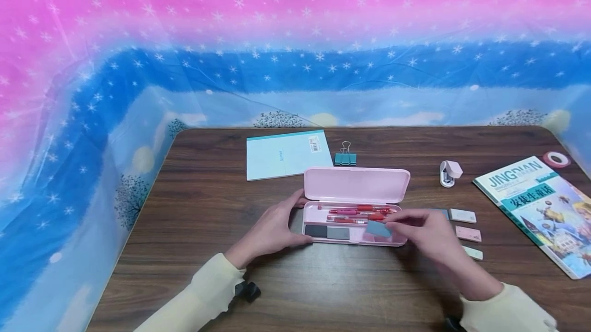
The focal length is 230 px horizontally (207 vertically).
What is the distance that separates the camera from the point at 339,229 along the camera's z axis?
1.516 ft

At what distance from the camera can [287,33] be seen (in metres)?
0.445

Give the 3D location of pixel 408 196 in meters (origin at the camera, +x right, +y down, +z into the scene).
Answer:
(0.243, 0.072, 0.518)

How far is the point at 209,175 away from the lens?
0.560 metres

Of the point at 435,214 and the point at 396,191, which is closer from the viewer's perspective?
the point at 435,214

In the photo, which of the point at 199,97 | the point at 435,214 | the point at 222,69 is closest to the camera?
the point at 435,214

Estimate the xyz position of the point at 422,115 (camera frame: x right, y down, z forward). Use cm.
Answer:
(32.4, -15.4, 61.2)

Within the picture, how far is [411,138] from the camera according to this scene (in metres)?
0.612

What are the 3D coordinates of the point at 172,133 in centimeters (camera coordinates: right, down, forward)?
(-38.4, -11.5, 69.9)

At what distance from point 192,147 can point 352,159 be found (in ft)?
1.366

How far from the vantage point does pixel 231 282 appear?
1.129 feet

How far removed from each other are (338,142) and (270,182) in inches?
8.51

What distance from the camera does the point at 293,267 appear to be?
0.435m

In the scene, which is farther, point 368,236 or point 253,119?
point 253,119

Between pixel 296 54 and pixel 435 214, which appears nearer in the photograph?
pixel 435 214

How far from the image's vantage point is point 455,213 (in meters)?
0.478

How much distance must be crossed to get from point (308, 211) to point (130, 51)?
55.9 cm

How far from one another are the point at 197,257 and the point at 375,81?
56.1cm

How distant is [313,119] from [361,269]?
410mm

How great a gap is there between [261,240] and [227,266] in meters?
0.064

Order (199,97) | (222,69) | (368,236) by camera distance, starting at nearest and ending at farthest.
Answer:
(368,236)
(222,69)
(199,97)

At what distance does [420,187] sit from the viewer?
1.734ft

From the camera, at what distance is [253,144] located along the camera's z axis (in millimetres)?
607
